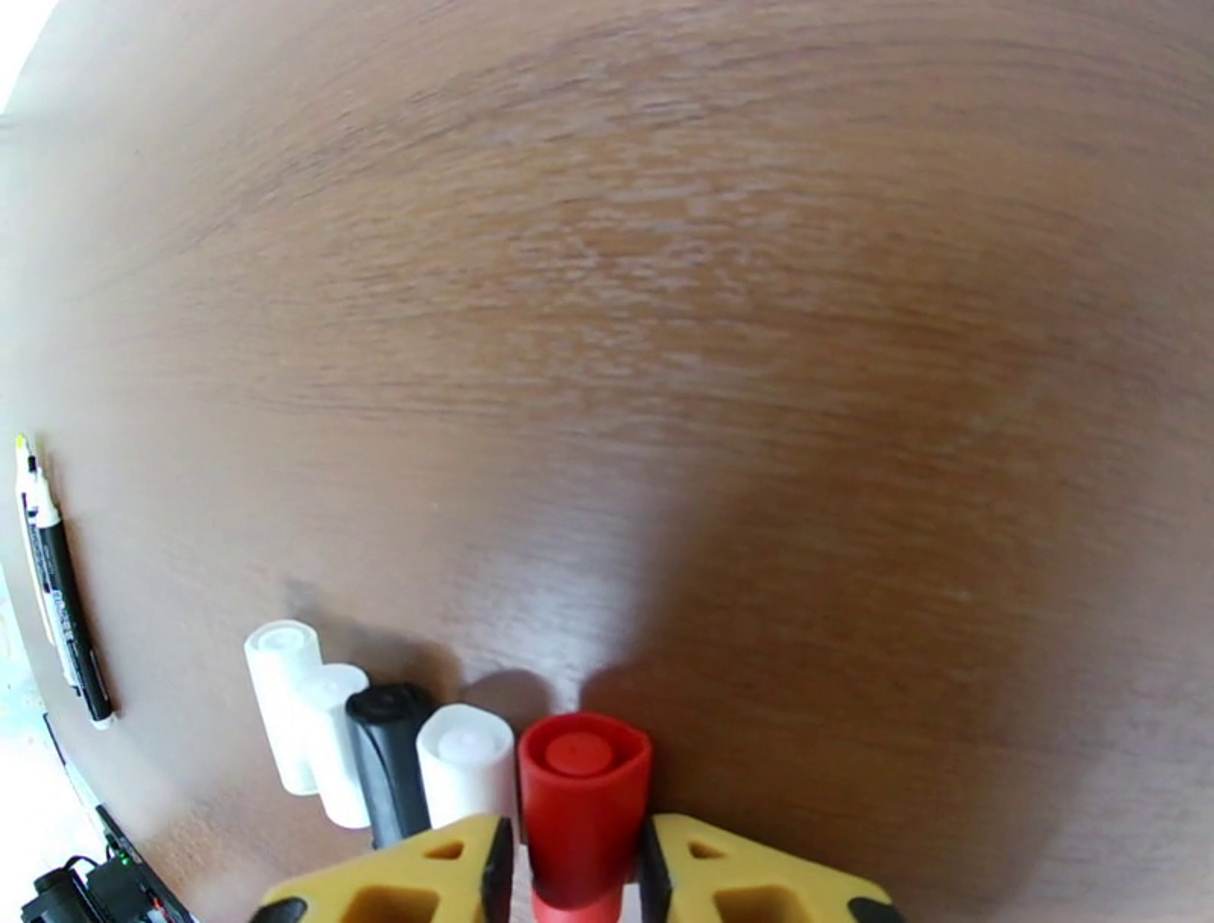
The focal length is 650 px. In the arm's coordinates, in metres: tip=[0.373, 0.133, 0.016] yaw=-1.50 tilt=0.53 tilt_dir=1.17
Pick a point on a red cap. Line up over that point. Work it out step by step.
Red cap: at (584, 794)
Where the gripper would land: (608, 824)
Offset right in the picture ≈ 0.002 m
Offset up in the picture ≈ 0.015 m
Picture right, in the arm's axes = (cos(yaw), sin(yaw)) = (cos(-1.50), sin(-1.50)) = (0.071, -0.997)
Picture up, in the arm's axes = (-sin(yaw), cos(yaw)) = (0.997, 0.071)
Move = offset right × picture right + offset up × picture up = 0.002 × (0.071, -0.997) + 0.015 × (0.997, 0.071) = (0.015, -0.001) m
New position = tip + move = (0.373, 0.133) + (0.015, -0.001) = (0.388, 0.132) m
Distance to move = √(0.015² + (-0.001)²) = 0.015 m
Lined up already (within 0.02 m)? 0.015 < 0.02, so yes
